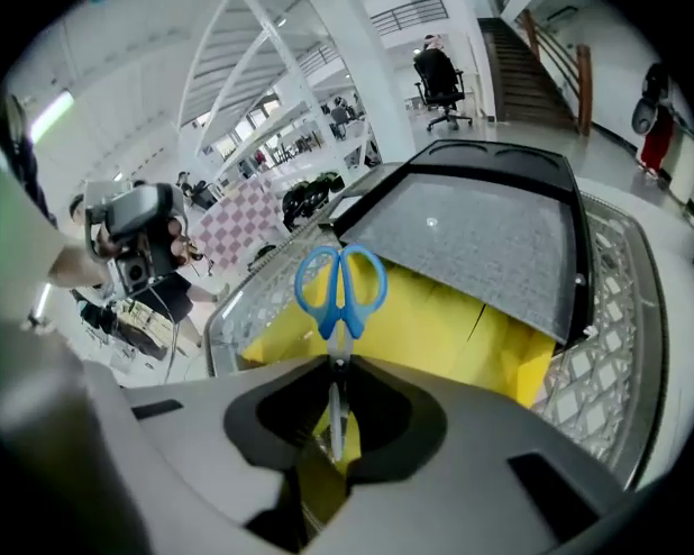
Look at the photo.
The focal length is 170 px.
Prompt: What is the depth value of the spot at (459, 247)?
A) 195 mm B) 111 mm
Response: B

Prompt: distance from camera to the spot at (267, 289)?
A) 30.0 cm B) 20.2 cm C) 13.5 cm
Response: A

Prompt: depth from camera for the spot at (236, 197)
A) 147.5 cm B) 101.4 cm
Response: B

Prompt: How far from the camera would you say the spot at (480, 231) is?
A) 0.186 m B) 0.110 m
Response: B

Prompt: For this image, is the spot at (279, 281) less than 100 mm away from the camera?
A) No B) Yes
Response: A

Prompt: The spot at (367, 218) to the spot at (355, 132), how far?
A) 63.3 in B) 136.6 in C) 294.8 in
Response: A

